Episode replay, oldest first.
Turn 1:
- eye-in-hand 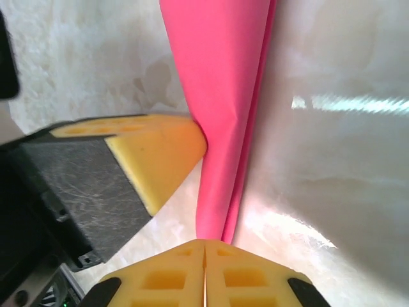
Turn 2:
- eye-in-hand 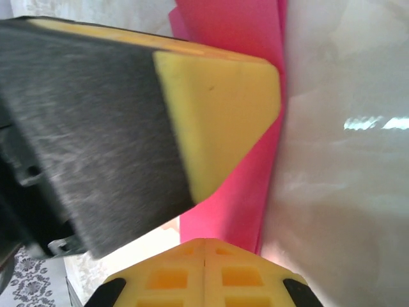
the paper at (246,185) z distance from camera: 9.8 cm
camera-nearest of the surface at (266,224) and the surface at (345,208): the surface at (345,208)
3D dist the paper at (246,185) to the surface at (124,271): 5.3 cm
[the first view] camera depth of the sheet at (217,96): 9.4 cm
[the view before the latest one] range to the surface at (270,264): 7.0 cm
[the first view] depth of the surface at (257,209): 11.4 cm
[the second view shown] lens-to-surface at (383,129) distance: 6.2 cm
